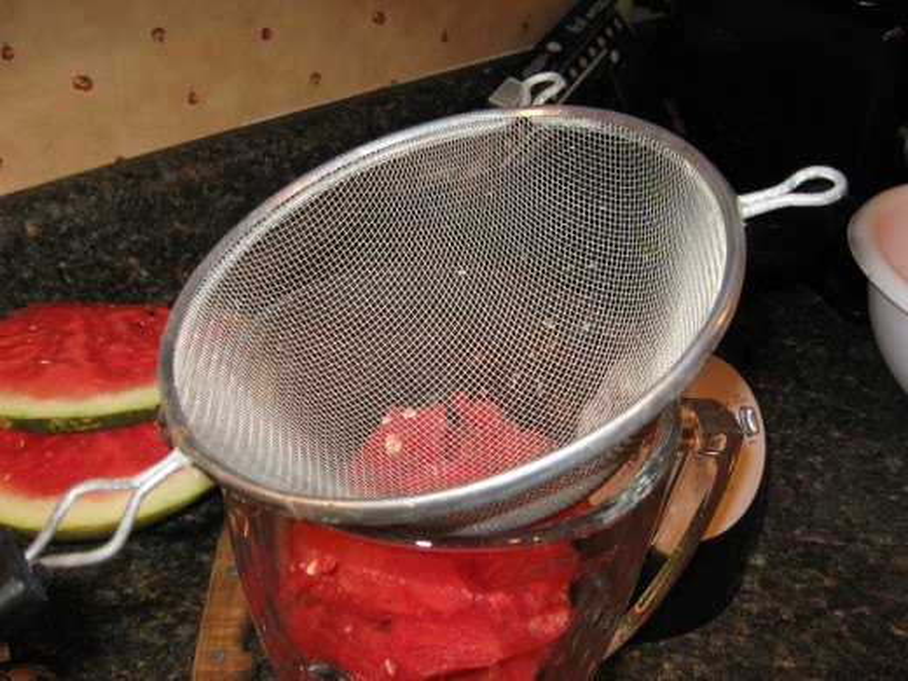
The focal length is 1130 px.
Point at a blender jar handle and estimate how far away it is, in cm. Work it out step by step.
Position in the image: (687, 502)
Endpoints: (606, 655), (723, 405)
Span in the image = √((723 - 606)² + (655 - 405)²) = 276 px
True span ≈ 9.4 cm
Depth = focal length · true span / span in the image = 1130 · 9.4 / 276 = 38.5 cm
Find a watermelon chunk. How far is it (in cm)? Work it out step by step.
Position in the image: (440, 447)
Endpoints: (344, 468), (542, 433)
Span in the image = √((542 - 344)² + (468 - 433)²) = 201 px
True span ≈ 7.4 cm
Depth = focal length · true span / span in the image = 1130 · 7.4 / 201 = 41.6 cm
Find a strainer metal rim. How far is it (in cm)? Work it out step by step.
Position in the image: (521, 472)
Endpoints: (175, 446), (741, 247)
Span in the image = √((741 - 175)² + (446 - 247)²) = 600 px
True span ≈ 17.1 cm
Depth = focal length · true span / span in the image = 1130 · 17.1 / 600 = 32.2 cm
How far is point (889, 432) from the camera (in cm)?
52.5
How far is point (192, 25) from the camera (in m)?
0.503
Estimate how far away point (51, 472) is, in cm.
46.0
